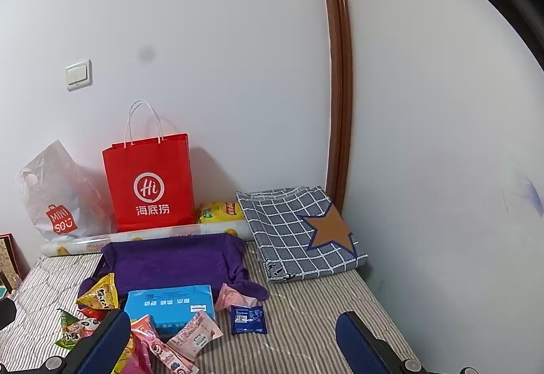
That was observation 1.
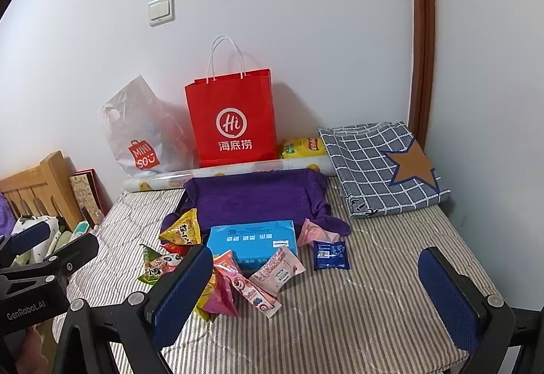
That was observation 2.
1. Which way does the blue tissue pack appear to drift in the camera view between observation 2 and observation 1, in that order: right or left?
Left.
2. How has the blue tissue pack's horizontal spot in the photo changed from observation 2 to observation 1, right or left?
Left.
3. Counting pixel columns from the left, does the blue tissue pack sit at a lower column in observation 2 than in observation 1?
No.
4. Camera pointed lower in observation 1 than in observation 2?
No.
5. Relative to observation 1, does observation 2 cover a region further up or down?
Down.
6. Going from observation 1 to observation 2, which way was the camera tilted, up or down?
Down.
